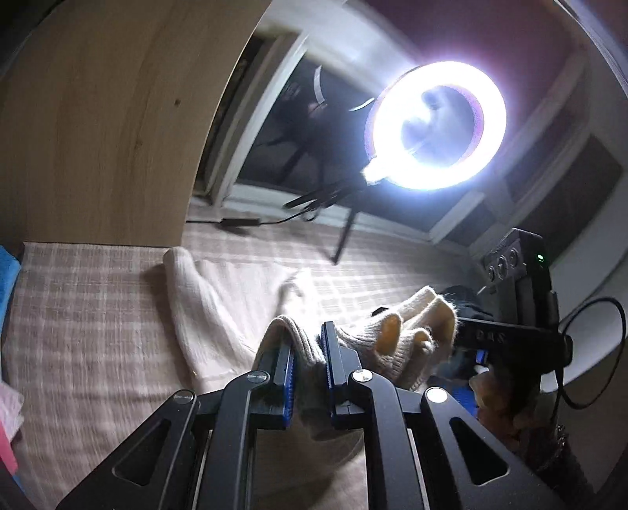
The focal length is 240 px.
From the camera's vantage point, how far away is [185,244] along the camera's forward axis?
308mm

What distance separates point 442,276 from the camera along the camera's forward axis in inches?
30.42

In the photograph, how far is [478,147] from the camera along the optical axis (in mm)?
338

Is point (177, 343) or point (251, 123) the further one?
point (251, 123)

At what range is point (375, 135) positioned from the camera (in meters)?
0.34

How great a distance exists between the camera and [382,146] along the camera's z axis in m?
0.36

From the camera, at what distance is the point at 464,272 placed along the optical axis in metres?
1.00

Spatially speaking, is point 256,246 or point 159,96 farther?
point 256,246

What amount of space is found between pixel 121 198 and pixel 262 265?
0.23 meters

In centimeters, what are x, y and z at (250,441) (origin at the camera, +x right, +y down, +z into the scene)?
(-1.6, 4.8, 5.1)

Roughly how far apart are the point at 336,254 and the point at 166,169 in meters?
0.34

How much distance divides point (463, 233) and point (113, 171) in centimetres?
141.6

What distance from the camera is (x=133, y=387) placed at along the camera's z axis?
0.16 m

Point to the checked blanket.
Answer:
(86, 314)

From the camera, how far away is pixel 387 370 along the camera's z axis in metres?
0.11

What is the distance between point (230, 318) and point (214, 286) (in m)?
0.05

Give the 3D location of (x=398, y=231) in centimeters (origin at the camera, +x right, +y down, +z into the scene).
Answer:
(30.0, -11.3, 77.5)

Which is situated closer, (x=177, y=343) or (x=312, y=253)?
(x=177, y=343)
